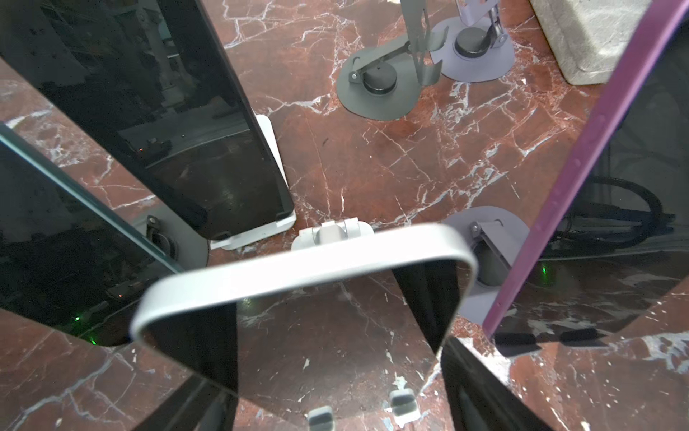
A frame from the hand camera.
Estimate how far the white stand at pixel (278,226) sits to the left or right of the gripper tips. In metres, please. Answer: left by 0.051
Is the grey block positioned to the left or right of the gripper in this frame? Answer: right
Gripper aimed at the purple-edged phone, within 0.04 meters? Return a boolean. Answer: False
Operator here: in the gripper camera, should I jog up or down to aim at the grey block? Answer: up
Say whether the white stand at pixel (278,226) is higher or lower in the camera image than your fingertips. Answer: Higher
